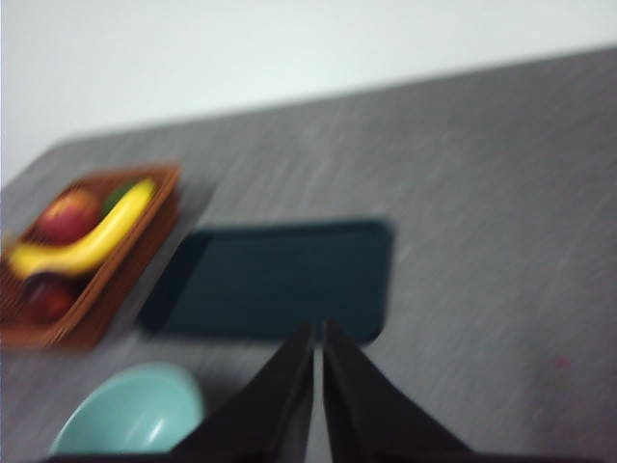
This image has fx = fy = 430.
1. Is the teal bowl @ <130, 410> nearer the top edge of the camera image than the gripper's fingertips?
no
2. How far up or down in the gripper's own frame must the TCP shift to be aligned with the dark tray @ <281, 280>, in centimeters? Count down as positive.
+14
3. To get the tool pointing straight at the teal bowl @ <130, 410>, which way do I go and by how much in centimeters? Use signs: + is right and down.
(-15, +19)
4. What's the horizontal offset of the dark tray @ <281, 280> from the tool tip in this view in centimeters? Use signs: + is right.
-4
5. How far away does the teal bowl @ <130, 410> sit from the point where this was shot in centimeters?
35
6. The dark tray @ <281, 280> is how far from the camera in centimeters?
46
